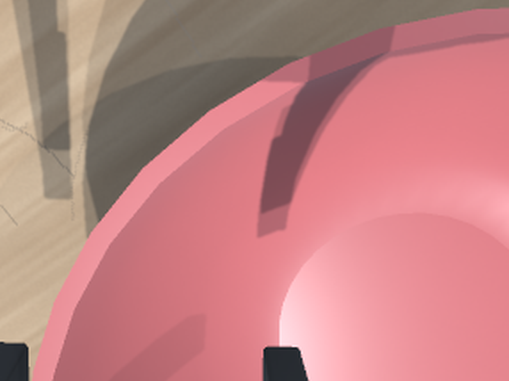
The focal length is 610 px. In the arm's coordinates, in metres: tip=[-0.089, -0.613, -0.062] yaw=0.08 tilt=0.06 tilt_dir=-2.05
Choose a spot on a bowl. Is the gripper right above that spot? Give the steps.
Bowl: at (387, 264)
Where the gripper would land: (156, 320)
Offset right in the image ≈ 0.046 m
Offset up in the image ≈ 0.006 m
Image right, in the arm's axes = (cos(yaw), sin(yaw)) = (cos(0.08), sin(0.08)) = (0.997, 0.080)
Image up, in the arm's axes = (-sin(yaw), cos(yaw)) = (-0.080, 0.997)
Move = offset right × image right + offset up × image up = 0.046 × (0.997, 0.080) + 0.006 × (-0.080, 0.997) = (0.045, 0.010) m
New position = tip + move = (-0.089, -0.613) + (0.045, 0.010) = (-0.044, -0.603) m
Distance to move = √(0.045² + 0.010²) = 0.046 m
Lined up (within 0.02 m)? 0.046 ≥ 0.02, so no
